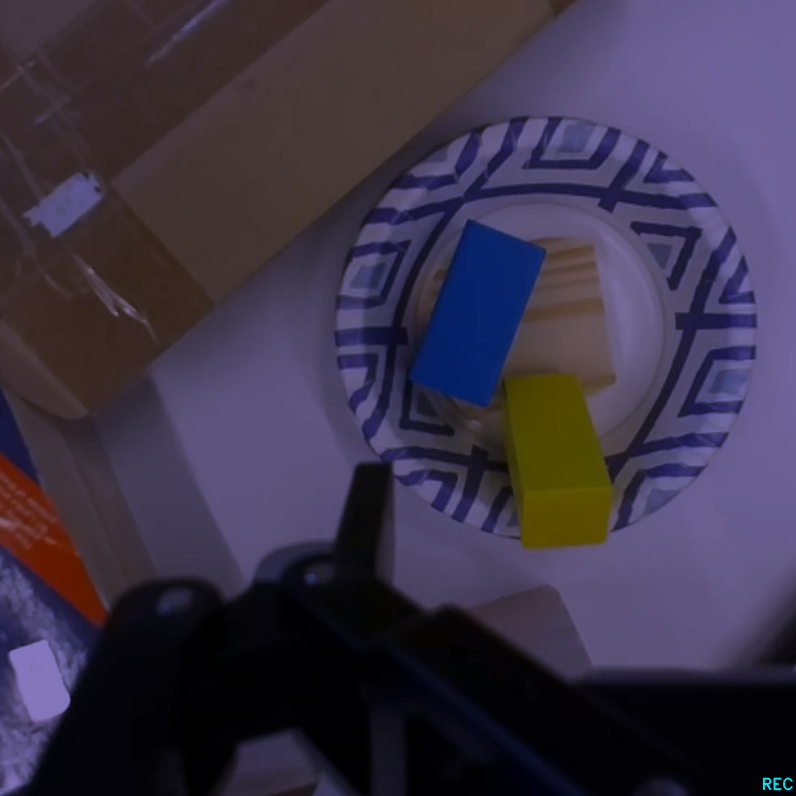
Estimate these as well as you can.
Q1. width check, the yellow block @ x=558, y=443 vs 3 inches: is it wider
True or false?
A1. False

